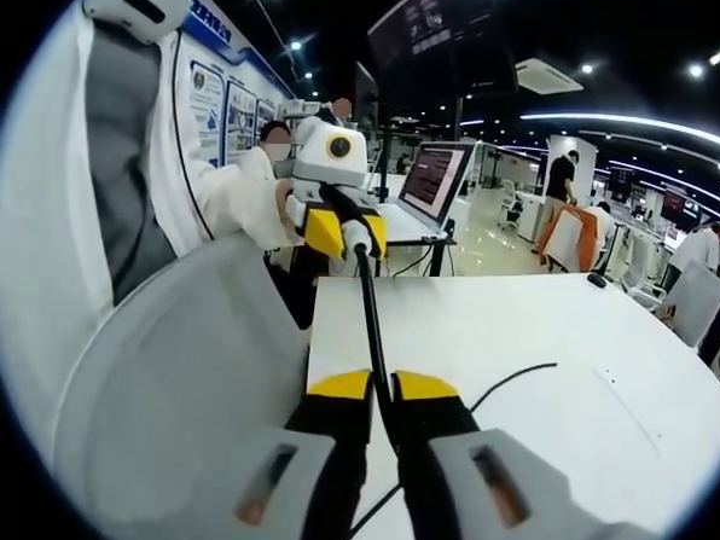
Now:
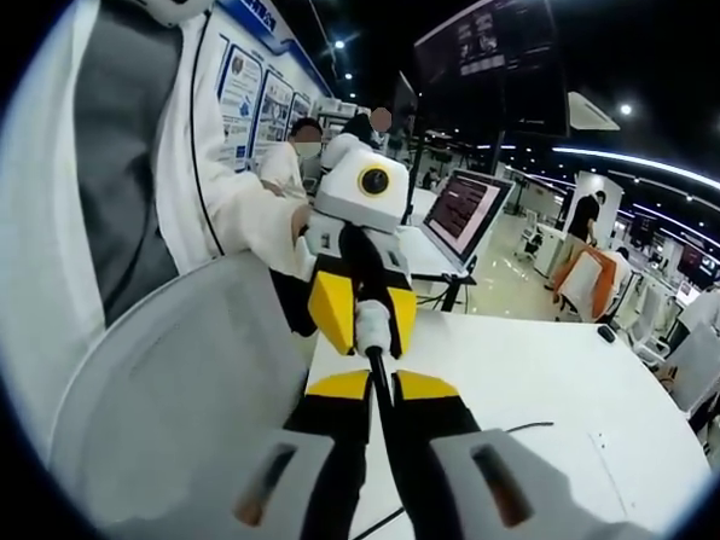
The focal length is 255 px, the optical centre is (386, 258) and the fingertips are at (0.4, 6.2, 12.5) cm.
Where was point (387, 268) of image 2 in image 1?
[360, 206]
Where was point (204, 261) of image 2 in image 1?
[198, 246]
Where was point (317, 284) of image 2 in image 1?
[310, 217]
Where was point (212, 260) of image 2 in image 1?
[205, 244]
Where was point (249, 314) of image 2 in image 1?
[244, 292]
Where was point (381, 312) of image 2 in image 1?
[360, 226]
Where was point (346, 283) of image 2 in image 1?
[331, 214]
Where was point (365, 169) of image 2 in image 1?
[330, 139]
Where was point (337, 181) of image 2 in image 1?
[309, 152]
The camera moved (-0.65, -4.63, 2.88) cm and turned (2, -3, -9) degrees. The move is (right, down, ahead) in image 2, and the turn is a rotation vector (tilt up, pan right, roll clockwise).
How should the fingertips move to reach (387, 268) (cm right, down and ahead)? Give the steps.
Match in image 1: (360, 206)
Lens distortion: small
Without the rotation = (360, 206) rotated by (-2, 3, 9) degrees = (381, 213)
Parallax in y = 213 − 268 = -55 px
Pixels from centre = 213 − 258 = -45 px
Depth = (focal length × move down − pixels from centre × move ahead) ÷ parallax = (255 × (-4.63) − (-45) × 2.88) ÷ (-55) = (-1180.65 − (-129.6)) ÷ (-55) = -1051.05 ÷ (-55) = 19.1 cm
Right of the camera = (x − centre x) × depth ÷ focal length = (387 − 386) × 19.1 ÷ 255 = 0.1 cm
Down from the camera = (y − centre y) × depth ÷ focal length = (268 − 258) × 19.1 ÷ 255 = 0.7 cm
From the fingertips = (right, down, depth) − fingertips = (0.1, 0.7, 19.1) − (0.4, 6.2, 12.5) = (-0.3, -5.5, 6.6) cm
Between the fingers? no
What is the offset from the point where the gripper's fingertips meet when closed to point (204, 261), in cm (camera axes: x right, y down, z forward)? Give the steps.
Match in image 1: (198, 246)
Lens distortion: too large to triangulate
Depth ≈ 25.3 cm
Right of the camera ≈ -22.1 cm
Down from the camera ≈ 0.4 cm
From the fingertips = (right, down, depth) − fingertips = (-22.1, 0.4, 25.3) − (0.4, 6.2, 12.5) = (-22.5, -5.8, 12.8) cm
Between the fingers? no
